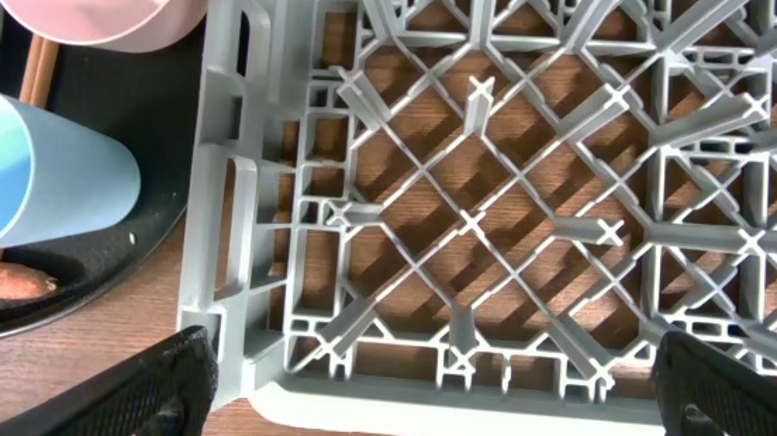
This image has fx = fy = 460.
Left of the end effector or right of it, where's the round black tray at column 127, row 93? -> left
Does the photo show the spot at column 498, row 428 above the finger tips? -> no
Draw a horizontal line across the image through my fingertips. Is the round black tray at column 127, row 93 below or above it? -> above
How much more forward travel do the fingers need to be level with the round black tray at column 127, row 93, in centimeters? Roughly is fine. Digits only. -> 21
